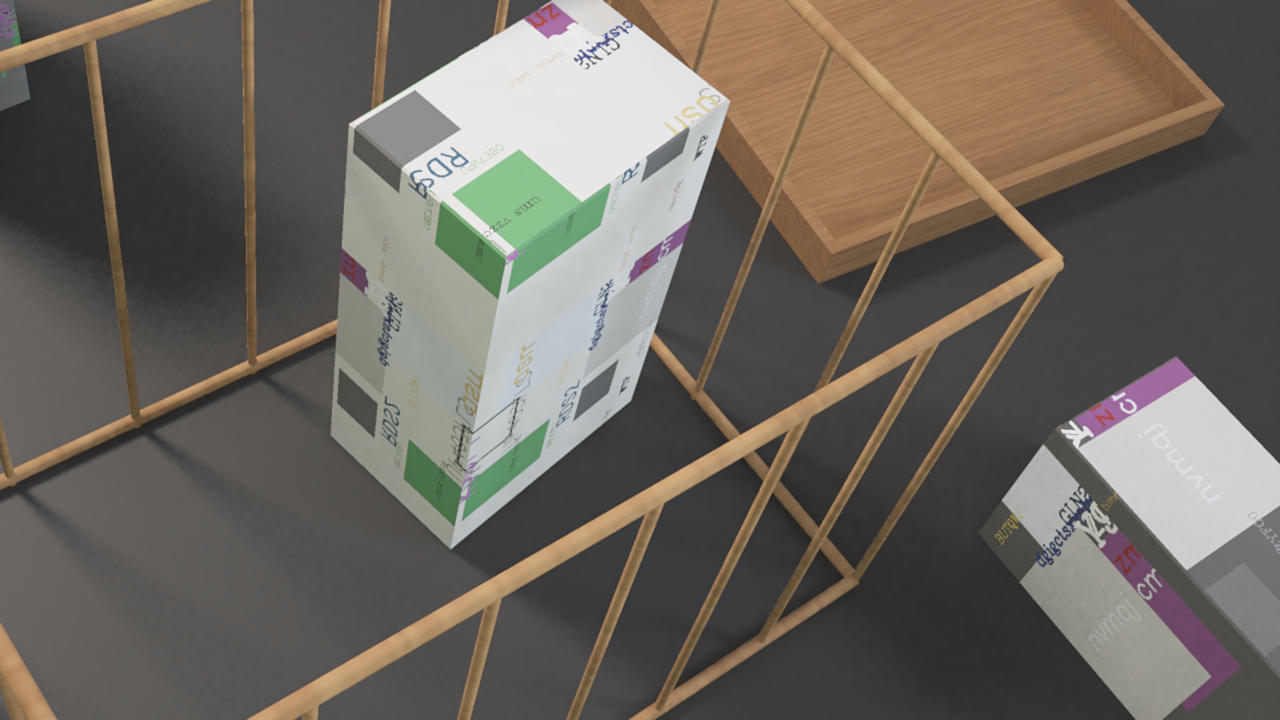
From where the picture was taken, the box at (511, 255) is about 42.9 cm away.
Between the spot at pixel (1150, 598) and the spot at pixel (449, 138), the lens is nearest to the spot at pixel (449, 138).
The spot at pixel (1170, 101) appears at a camera distance of 75.8 cm.
As far as I can tell, the spot at pixel (617, 301) is 52.0 cm from the camera.
The depth of the spot at pixel (1068, 14) is 78.1 cm.
